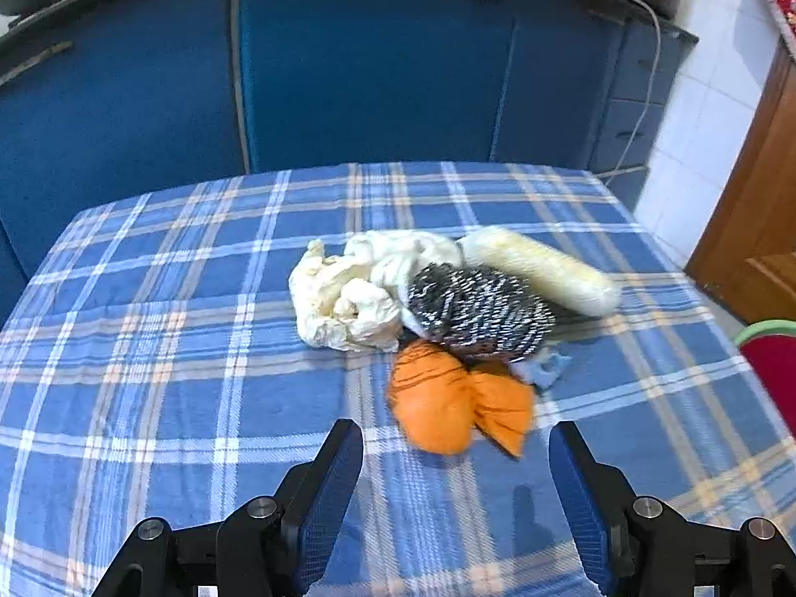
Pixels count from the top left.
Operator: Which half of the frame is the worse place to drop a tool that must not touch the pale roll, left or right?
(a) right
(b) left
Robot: (a)
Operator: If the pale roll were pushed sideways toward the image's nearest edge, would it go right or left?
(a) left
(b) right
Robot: (b)
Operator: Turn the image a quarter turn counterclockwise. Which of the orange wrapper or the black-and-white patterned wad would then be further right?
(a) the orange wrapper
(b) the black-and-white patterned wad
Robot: (a)
